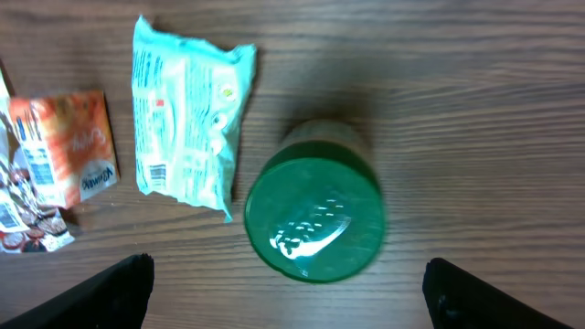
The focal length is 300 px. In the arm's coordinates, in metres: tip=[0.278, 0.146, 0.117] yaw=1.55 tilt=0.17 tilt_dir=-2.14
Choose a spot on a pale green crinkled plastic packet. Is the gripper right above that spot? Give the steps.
Pale green crinkled plastic packet: at (192, 78)
Going straight down, the gripper lands at: (302, 212)
Gap right in the image ≈ -0.075 m
Gap up in the image ≈ 0.053 m
Image right, in the arm's axes = (cos(yaw), sin(yaw)) = (cos(1.55), sin(1.55)) = (0.021, 1.000)
Image up, in the arm's axes = (-sin(yaw), cos(yaw)) = (-1.000, 0.021)
Move = gap right * image right + gap up * image up = -0.075 * (0.021, 1.000) + 0.053 * (-1.000, 0.021) = (-0.055, -0.074) m
Goal = tip + move = (0.278, 0.146) + (-0.055, -0.074) = (0.223, 0.072) m
Length of the move = sqrt((-0.055)^2 + (-0.074)^2) = 0.092 m
Lined up (within 0.02 m)? 0.092 >= 0.02, so no
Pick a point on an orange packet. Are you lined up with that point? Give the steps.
Orange packet: at (59, 123)
Going straight down, the gripper lands at: (302, 212)
Gap right in the image ≈ -0.161 m
Gap up in the image ≈ 0.025 m
Image right, in the arm's axes = (cos(yaw), sin(yaw)) = (cos(1.55), sin(1.55)) = (0.021, 1.000)
Image up, in the arm's axes = (-sin(yaw), cos(yaw)) = (-1.000, 0.021)
Move = gap right * image right + gap up * image up = -0.161 * (0.021, 1.000) + 0.025 * (-1.000, 0.021) = (-0.028, -0.160) m
Goal = tip + move = (0.278, 0.146) + (-0.028, -0.160) = (0.250, -0.014) m
Length of the move = sqrt((-0.028)^2 + (-0.160)^2) = 0.162 m
Lined up (within 0.02 m)? 0.162 >= 0.02, so no
